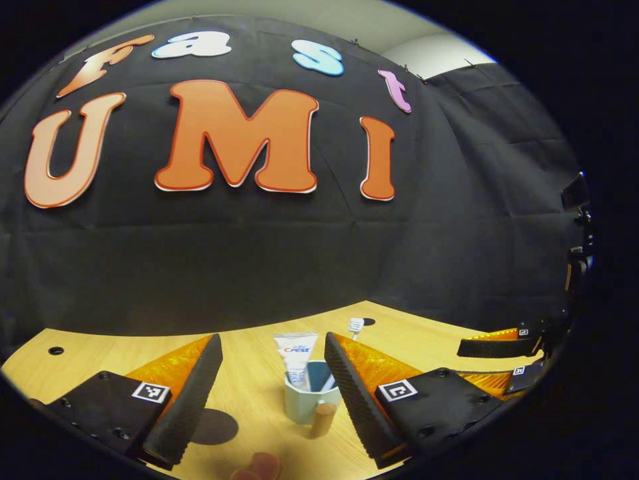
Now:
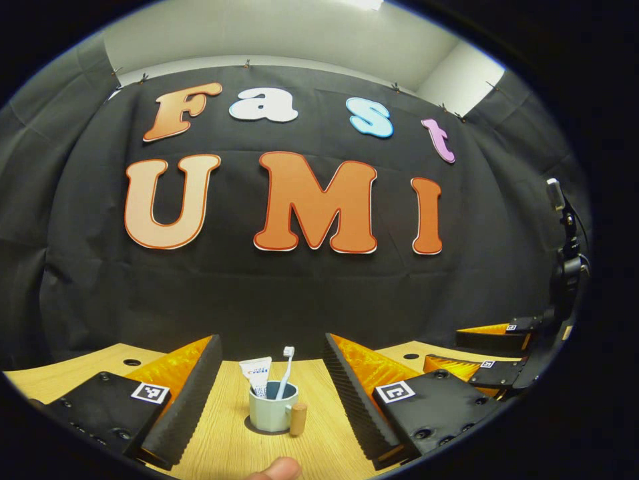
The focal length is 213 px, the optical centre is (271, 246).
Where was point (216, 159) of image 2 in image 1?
[121, 96]
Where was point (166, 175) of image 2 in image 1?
[67, 124]
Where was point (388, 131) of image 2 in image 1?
[338, 70]
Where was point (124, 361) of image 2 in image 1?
[49, 349]
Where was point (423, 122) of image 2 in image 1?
[380, 71]
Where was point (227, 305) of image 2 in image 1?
[133, 268]
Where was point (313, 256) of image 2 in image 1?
[234, 196]
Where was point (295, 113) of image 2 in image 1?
[228, 49]
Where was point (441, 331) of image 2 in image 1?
[395, 290]
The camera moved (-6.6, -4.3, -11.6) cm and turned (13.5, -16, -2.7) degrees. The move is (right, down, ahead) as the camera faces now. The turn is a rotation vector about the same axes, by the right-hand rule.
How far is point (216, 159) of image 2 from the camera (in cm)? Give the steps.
In image 1: (121, 96)
Lens distortion: too large to triangulate
Depth by eye ≈ 56.0 cm
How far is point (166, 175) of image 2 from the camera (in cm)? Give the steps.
In image 1: (67, 124)
Lens distortion: too large to triangulate
Depth by eye ≈ 54.5 cm
